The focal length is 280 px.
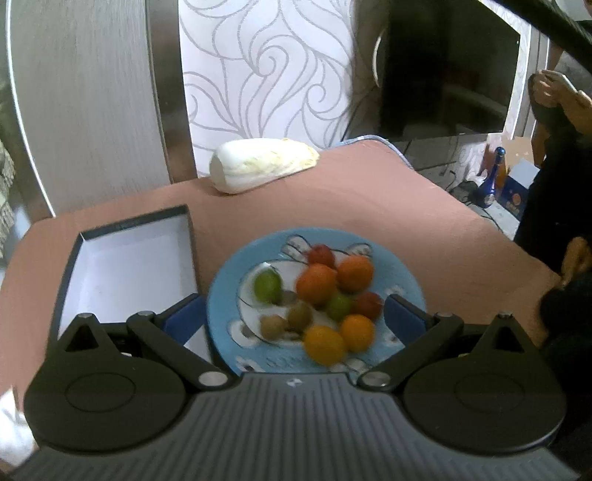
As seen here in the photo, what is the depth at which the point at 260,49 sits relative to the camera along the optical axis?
1.603ft

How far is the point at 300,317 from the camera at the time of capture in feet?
0.793

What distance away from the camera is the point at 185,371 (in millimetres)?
61

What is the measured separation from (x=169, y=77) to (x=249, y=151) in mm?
207

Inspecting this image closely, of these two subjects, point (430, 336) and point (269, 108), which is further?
point (269, 108)

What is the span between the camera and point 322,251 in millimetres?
290

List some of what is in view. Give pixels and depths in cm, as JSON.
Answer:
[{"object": "blue plate", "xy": [403, 273], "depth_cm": 27.3}, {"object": "counter", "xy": [407, 207], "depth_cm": 42.6}, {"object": "open box", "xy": [125, 266], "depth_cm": 30.7}, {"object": "fruits", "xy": [318, 300], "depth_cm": 25.7}, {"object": "brown-clothed table", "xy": [389, 207], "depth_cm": 42.2}, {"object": "cabbage", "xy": [262, 164], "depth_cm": 42.6}]

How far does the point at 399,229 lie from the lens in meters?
0.379

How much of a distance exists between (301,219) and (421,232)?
0.574 feet

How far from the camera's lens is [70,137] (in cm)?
35.6

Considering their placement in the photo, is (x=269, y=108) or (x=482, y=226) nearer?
(x=482, y=226)

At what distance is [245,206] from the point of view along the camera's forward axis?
416 millimetres

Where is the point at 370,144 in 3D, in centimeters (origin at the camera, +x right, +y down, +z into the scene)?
(18.4, -21.8, 64.3)

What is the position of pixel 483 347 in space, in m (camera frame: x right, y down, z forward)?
(0.055, 0.034, 0.062)

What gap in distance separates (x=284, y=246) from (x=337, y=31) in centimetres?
55.3

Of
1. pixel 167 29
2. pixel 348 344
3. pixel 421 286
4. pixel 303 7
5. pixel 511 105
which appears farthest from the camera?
pixel 511 105

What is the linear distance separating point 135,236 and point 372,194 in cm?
37.2

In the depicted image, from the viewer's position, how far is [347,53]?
0.577 metres
